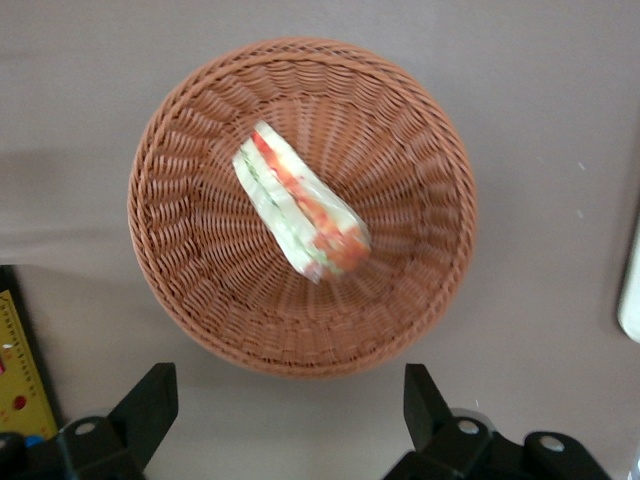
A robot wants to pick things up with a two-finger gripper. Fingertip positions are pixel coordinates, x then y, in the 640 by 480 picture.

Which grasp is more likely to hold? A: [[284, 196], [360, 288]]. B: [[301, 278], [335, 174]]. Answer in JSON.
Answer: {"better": "B", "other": "slips"}

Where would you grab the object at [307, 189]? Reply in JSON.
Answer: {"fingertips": [[281, 261], [345, 181]]}

